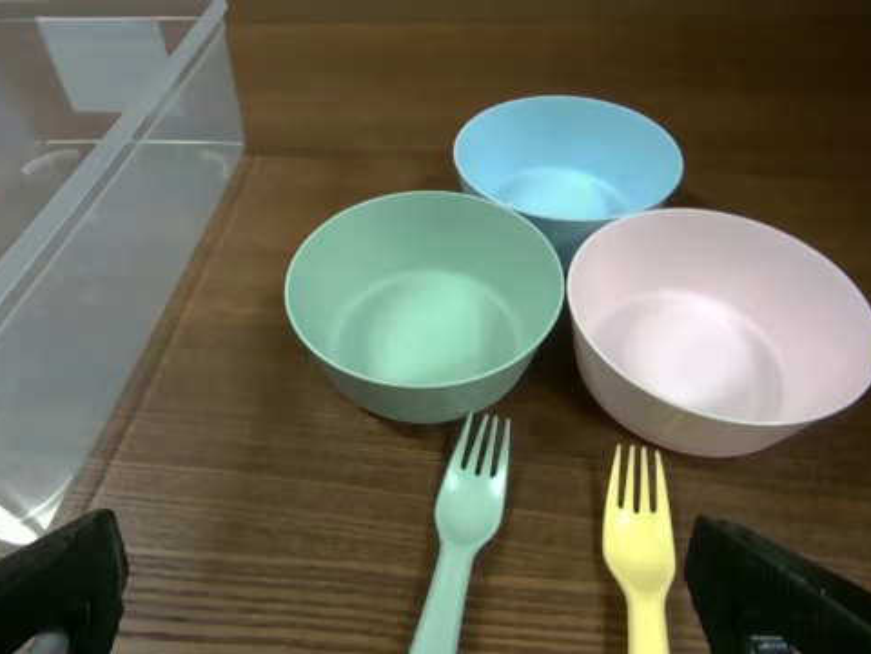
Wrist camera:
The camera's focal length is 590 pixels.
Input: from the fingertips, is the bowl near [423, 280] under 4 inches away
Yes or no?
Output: no
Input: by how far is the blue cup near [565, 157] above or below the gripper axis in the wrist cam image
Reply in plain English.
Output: That's 0.5 inches up, gripper frame.
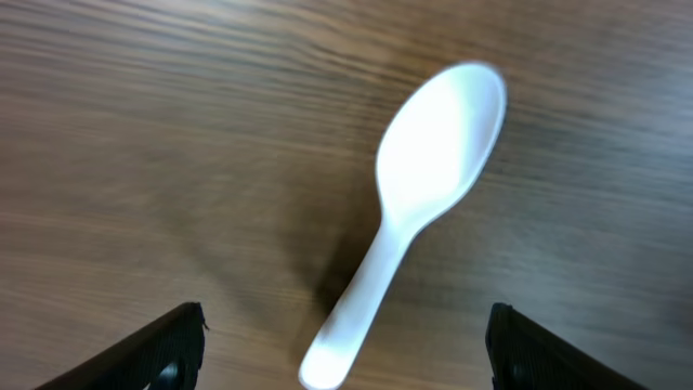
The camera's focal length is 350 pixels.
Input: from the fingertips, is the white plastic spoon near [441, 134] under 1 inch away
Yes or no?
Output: no
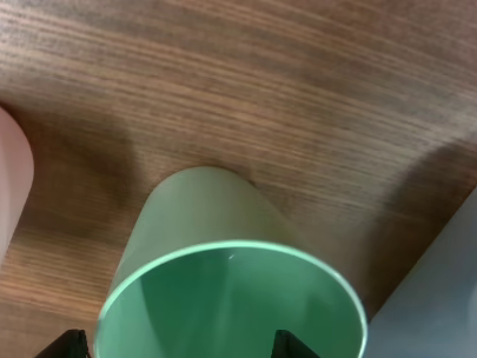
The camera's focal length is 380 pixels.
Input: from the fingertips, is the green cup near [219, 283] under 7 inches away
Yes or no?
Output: yes
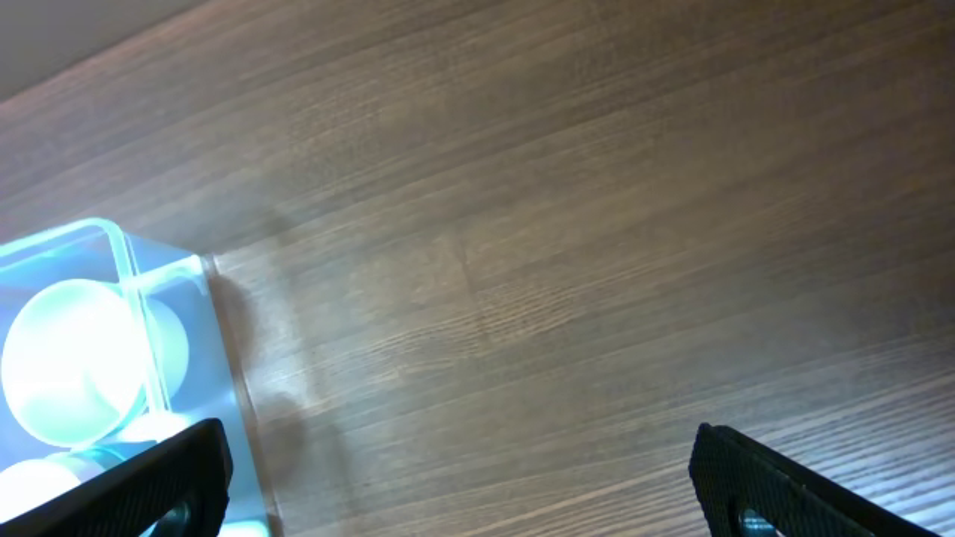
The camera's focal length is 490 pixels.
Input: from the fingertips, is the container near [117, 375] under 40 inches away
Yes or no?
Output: yes
